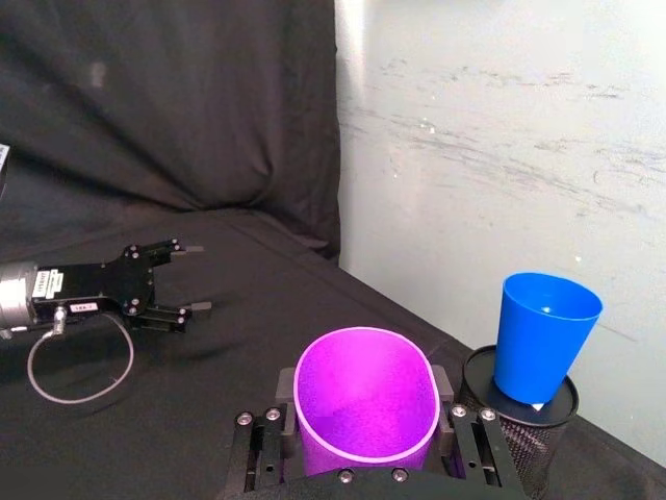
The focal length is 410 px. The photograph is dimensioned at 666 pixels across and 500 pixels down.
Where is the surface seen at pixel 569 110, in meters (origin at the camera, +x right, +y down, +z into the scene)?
(0.341, -0.200, 0.583)

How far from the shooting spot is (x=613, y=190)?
1.847 ft

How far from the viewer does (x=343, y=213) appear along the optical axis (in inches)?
42.74

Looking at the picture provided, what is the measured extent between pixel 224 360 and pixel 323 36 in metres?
0.609

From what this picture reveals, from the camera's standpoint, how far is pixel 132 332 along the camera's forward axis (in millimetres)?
502

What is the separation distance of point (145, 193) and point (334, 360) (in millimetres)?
726

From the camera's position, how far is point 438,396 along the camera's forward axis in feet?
0.464

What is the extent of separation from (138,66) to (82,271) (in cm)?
42.5

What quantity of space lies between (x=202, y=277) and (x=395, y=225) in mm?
475

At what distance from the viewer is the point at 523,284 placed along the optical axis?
0.308m

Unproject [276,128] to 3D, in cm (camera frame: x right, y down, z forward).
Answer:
(-10.6, -23.1, 77.8)

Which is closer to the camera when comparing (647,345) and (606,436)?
(606,436)

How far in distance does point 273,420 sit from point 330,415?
0.040 m

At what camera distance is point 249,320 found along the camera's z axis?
535mm

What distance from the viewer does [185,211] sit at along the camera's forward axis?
850mm

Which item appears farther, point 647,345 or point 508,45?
point 508,45

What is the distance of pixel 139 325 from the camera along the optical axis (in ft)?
1.253

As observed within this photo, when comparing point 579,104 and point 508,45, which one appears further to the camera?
point 508,45

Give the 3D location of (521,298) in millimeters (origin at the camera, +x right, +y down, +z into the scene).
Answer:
(144, 36, 311)

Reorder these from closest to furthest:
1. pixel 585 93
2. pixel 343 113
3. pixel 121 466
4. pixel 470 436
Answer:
pixel 470 436 → pixel 121 466 → pixel 585 93 → pixel 343 113

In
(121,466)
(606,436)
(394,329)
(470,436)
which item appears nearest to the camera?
(470,436)

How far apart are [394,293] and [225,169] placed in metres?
0.492

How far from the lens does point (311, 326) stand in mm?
529
